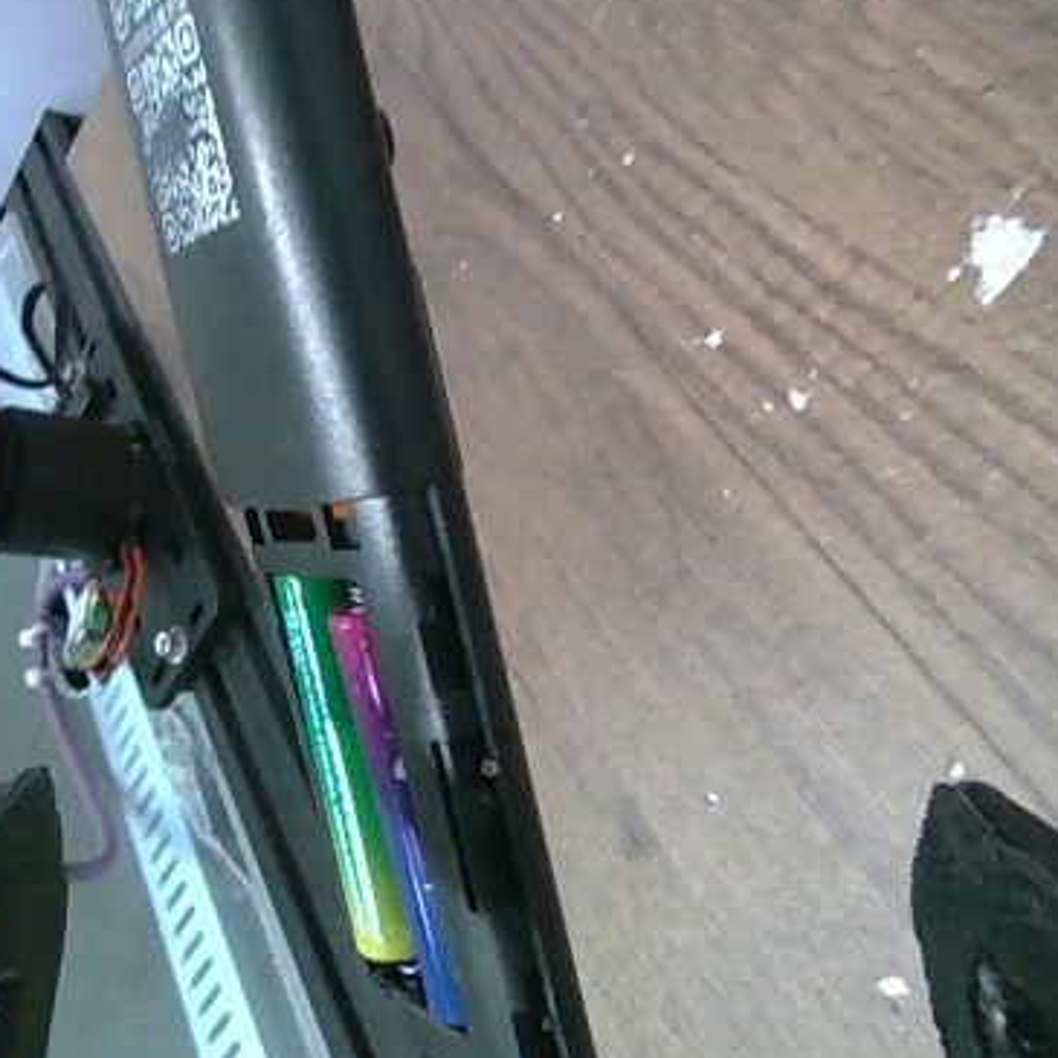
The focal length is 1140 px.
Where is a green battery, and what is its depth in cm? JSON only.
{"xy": [308, 601], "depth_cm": 11.5}
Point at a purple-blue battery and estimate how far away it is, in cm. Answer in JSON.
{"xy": [355, 647], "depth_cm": 11.0}
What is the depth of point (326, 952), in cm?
38.0
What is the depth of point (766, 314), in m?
0.30
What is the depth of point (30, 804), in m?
0.09
